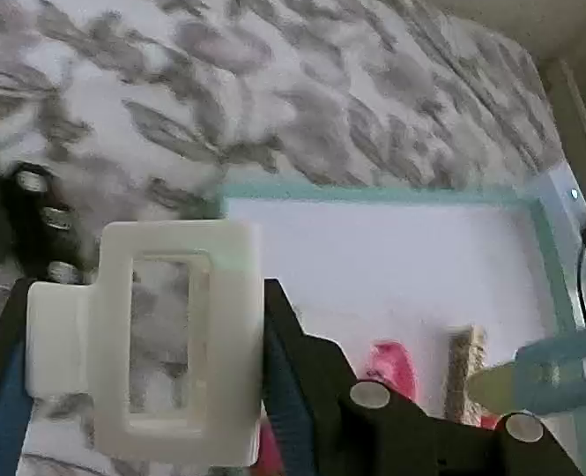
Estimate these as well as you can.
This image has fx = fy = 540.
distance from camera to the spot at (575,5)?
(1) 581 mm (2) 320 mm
(1) 581 mm
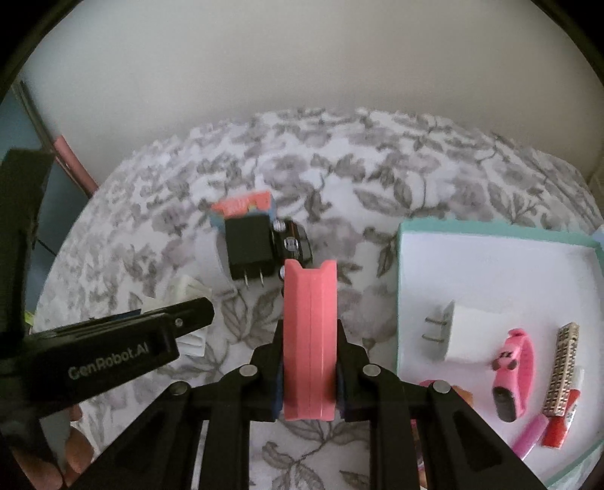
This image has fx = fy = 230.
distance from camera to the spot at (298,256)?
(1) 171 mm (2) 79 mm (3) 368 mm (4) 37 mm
(1) 171 mm
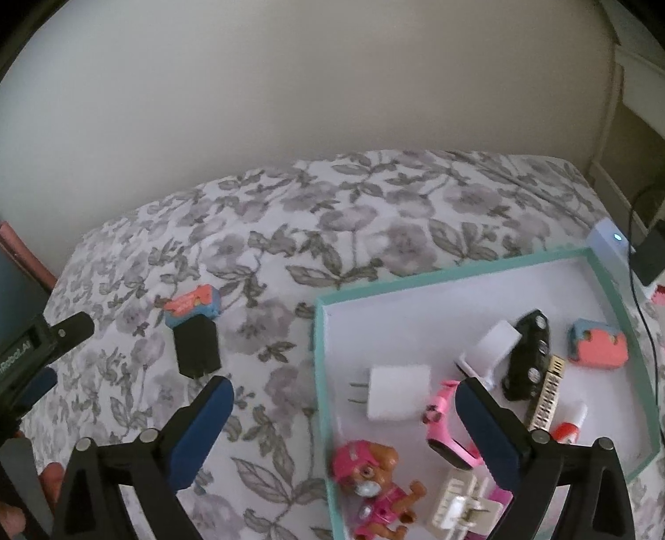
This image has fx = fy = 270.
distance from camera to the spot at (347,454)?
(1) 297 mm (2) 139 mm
(2) 139 mm
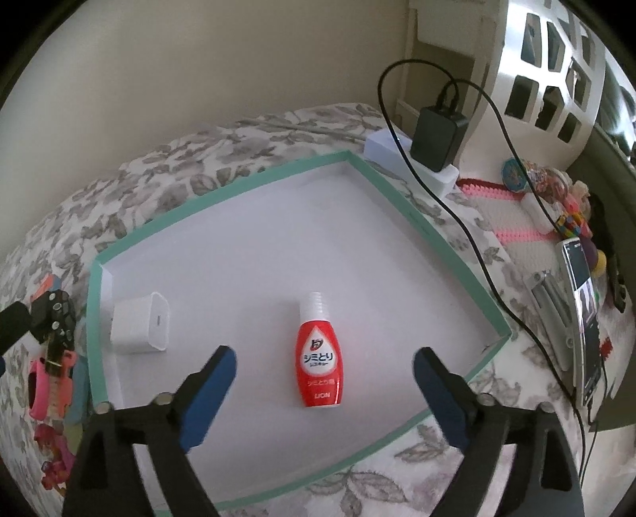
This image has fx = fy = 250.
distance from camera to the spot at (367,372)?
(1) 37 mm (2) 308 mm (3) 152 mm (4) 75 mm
(3) 152 mm
